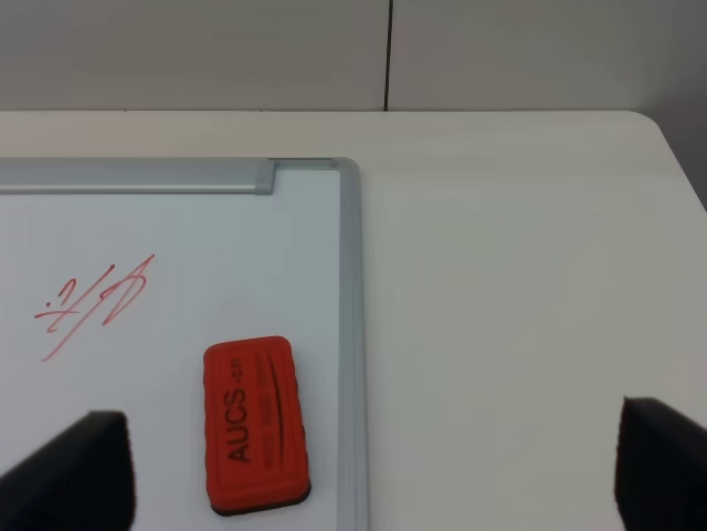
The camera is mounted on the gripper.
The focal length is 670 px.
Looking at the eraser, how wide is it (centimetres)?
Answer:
5.4cm
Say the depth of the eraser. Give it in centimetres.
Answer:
37.9cm
